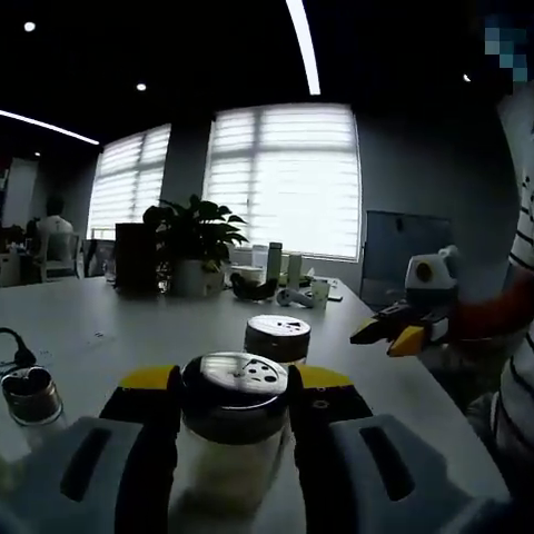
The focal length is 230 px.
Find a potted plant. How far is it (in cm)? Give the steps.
Position in the image: (196, 234)
Opposite edges: (157, 252), (243, 237)
Apparent span = sqrt((243 - 157)^2 + (252 - 237)^2) = 87 px
Real span ≈ 32.1 cm
Distance from the camera = focal length * real span / apparent span = 230 * 32.1 / 87 = 84.9 cm
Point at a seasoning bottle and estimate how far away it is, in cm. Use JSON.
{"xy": [233, 403], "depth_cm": 8.3}
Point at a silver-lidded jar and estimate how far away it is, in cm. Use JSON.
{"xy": [279, 338], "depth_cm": 16.3}
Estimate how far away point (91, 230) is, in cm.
356.4
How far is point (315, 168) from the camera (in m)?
2.23
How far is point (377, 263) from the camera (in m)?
1.77
